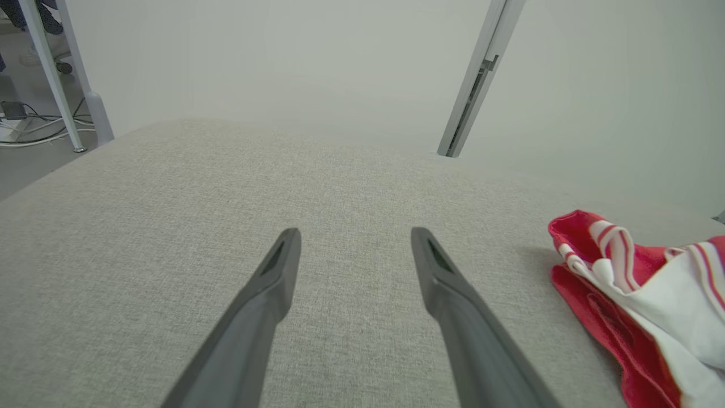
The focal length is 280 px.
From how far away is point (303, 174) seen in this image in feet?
1.030

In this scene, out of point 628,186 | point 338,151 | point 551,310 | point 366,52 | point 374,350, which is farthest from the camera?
point 628,186

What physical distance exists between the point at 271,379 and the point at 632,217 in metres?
0.510

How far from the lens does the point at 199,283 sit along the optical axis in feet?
0.600

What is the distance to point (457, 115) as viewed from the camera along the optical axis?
75.7 centimetres

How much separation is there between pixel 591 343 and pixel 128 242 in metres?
0.351

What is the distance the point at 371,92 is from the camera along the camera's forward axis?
728 millimetres

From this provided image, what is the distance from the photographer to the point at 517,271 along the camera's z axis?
9.46 inches

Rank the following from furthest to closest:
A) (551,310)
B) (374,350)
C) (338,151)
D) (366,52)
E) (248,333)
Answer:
(366,52)
(338,151)
(551,310)
(374,350)
(248,333)

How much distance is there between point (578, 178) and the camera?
83.2cm

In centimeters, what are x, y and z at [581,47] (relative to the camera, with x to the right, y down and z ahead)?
(52.5, -40.5, 63.4)

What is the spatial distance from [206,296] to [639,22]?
0.988m

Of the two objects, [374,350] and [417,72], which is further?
[417,72]

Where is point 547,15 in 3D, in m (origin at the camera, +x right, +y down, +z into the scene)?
(0.421, -0.458, 0.603)

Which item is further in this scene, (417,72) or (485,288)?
(417,72)

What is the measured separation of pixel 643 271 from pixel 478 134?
64.5 centimetres

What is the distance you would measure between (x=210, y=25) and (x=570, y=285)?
0.868m

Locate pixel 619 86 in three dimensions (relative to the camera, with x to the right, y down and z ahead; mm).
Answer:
(662, -336, 678)

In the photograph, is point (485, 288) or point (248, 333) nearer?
point (248, 333)

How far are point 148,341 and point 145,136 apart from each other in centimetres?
32.2

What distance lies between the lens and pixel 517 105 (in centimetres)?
72.7

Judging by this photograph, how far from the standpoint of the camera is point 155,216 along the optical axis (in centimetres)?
22.6

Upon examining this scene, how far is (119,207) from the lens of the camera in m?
0.229
